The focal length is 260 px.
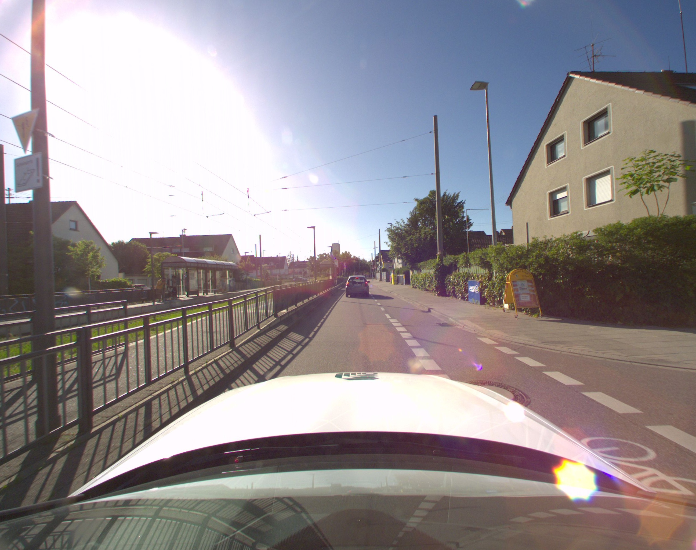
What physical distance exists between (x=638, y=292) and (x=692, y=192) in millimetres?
5425

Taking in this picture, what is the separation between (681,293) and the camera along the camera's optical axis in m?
6.04

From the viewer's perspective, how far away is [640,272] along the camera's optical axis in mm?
6478

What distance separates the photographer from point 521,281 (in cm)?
817

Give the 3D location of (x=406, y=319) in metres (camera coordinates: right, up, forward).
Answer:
(1.80, -1.52, 8.72)

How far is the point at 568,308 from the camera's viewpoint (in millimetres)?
7579

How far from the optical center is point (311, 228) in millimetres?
17937

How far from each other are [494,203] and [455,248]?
1348 cm

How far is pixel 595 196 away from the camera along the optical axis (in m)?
11.8

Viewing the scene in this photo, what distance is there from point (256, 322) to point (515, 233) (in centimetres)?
1683

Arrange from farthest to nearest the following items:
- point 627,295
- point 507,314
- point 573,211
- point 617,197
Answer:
point 573,211 > point 617,197 > point 507,314 > point 627,295

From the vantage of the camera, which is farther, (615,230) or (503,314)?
(503,314)

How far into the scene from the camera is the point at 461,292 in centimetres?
1300

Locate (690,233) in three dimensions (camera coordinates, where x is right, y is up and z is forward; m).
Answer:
(7.57, 0.88, 5.84)

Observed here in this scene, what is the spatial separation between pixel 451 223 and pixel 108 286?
31.7m

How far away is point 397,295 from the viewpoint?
61.9ft

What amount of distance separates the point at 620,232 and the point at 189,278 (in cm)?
2526

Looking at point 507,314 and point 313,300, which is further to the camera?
point 313,300

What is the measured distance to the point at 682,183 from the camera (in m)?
8.69

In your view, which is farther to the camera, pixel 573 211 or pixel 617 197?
pixel 573 211

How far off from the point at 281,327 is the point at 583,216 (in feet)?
46.9

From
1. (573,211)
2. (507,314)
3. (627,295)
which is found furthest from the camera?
(573,211)

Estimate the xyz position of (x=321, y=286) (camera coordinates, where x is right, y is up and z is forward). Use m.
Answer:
(-2.28, -0.92, 19.01)
